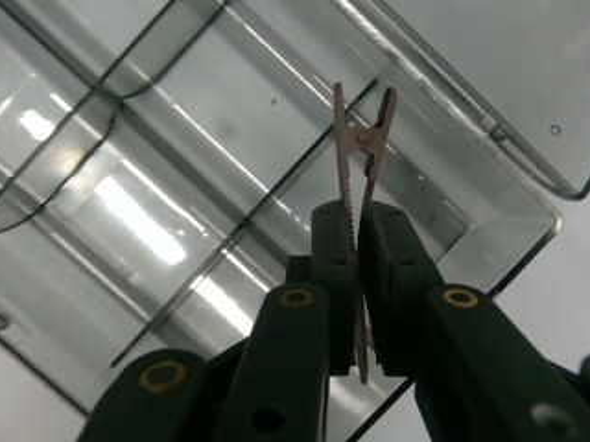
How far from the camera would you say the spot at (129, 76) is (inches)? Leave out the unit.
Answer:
5.4
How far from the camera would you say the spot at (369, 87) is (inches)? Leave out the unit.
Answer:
5.5
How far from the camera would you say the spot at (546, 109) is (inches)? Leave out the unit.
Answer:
5.5
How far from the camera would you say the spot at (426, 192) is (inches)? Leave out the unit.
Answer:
5.6
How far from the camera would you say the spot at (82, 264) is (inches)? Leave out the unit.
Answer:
5.9
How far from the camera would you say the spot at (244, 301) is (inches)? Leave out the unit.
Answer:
5.8
